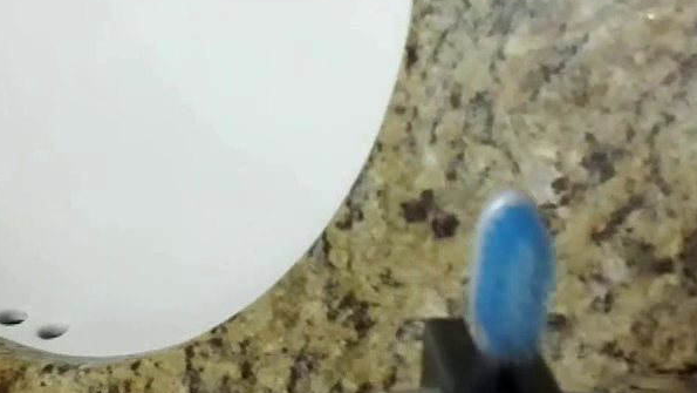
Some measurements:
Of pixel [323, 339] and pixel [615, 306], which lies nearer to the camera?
pixel [615, 306]
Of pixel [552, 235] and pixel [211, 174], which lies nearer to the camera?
pixel [552, 235]
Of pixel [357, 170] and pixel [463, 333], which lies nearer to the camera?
pixel [463, 333]
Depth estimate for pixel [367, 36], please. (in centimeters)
approx. 29.3 cm
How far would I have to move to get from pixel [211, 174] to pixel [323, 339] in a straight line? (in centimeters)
approx. 7.9 cm
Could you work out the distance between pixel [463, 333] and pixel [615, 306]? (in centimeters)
approx. 11.7 cm
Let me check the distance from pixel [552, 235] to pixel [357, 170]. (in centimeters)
approx. 7.0 cm
